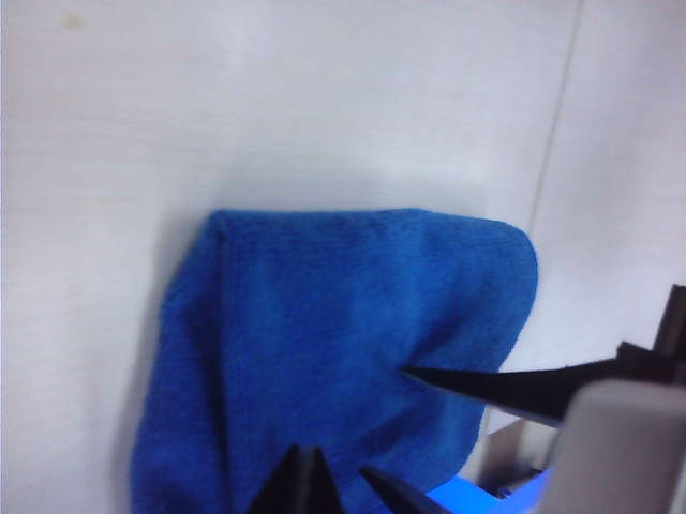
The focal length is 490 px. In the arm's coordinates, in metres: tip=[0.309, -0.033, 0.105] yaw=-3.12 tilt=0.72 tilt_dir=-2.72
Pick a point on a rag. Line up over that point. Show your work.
Rag: pixel (322, 321)
Spot straight below the gripper: (181, 340)
Offset right in the picture ~ 0.046 m
Offset up in the picture ~ -0.003 m
Picture right, in the arm's axes = (cos(yaw), sin(yaw)) = (cos(-3.12), sin(-3.12)) = (-1.000, -0.022)
Picture up, in the arm's axes = (-sin(yaw), cos(yaw)) = (0.022, -1.000)
Move = offset right * picture right + offset up * picture up = 0.046 * (-1.000, -0.022) + (-0.003) * (0.022, -1.000) = (-0.046, 0.002) m
New position = tip + move = (0.309, -0.033) + (-0.046, 0.002) = (0.263, -0.031) m
Length of the move = sqrt((-0.046)**2 + 0.002**2) = 0.046 m
Lined up before moving (within 0.02 m)? 0.046 >= 0.02, so no
